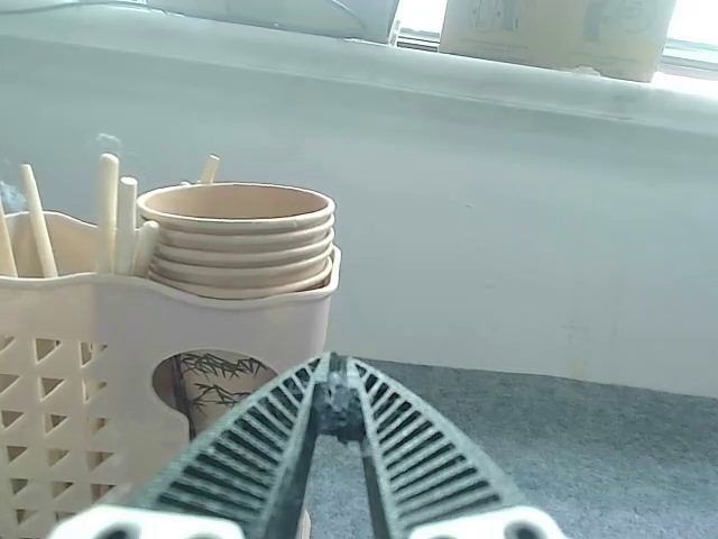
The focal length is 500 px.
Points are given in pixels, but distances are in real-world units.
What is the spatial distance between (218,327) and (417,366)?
0.326m

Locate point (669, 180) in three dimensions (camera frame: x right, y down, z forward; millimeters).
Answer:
(251, -76, 428)

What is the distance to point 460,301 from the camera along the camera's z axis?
0.469 meters

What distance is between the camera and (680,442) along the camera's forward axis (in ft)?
1.331

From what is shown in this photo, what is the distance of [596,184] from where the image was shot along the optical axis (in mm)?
432

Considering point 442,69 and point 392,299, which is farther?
point 392,299

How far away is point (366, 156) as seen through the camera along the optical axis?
432mm

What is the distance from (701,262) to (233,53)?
17.11 inches

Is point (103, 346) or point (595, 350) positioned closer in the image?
point (103, 346)

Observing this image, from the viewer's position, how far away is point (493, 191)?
0.438 m

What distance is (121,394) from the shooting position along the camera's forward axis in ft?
0.611

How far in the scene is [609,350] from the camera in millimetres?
479

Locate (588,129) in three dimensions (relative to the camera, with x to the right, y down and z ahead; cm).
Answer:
(17.8, -11.5, 41.7)

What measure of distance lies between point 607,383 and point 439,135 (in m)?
0.287

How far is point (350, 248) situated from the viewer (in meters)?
0.457

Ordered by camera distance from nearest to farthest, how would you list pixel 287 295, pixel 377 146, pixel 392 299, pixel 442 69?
pixel 287 295 → pixel 442 69 → pixel 377 146 → pixel 392 299

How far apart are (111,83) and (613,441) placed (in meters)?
0.496

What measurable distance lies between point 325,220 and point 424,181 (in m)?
0.264

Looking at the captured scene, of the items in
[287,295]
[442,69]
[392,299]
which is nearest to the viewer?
[287,295]

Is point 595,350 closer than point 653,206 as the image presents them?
No

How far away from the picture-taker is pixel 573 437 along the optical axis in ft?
1.299

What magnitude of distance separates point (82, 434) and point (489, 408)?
0.313 meters

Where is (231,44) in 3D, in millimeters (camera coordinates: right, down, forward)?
(-108, -174, 392)
